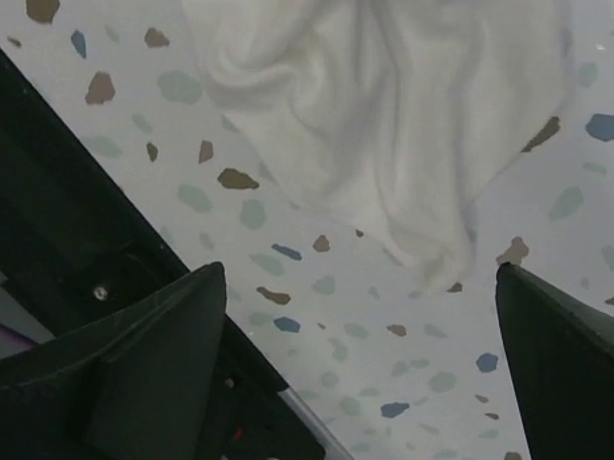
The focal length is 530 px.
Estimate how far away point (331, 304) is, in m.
0.29
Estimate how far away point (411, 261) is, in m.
0.26
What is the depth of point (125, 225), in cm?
28.1
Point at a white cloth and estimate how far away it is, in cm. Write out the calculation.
Position in the image: (375, 23)
Edges: (208, 86), (563, 86)
Apparent size = 563 - 208 = 355 px
Physical size ~ 14.8 cm
Distance = focal length * physical size / apparent size = 530 * 14.8 / 355 = 22.1 cm
